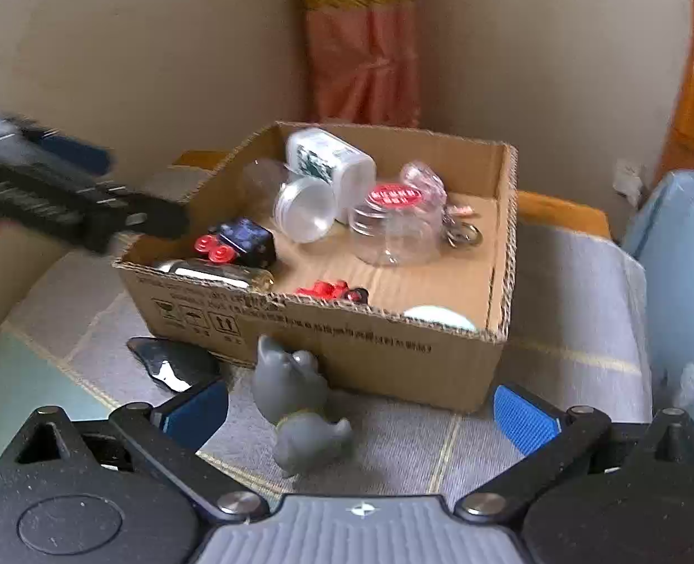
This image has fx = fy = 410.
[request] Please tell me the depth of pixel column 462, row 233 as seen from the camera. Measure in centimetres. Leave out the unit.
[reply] 35.0
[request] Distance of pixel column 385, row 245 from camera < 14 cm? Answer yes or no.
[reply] No.
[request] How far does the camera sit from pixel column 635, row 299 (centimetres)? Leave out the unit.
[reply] 32.2
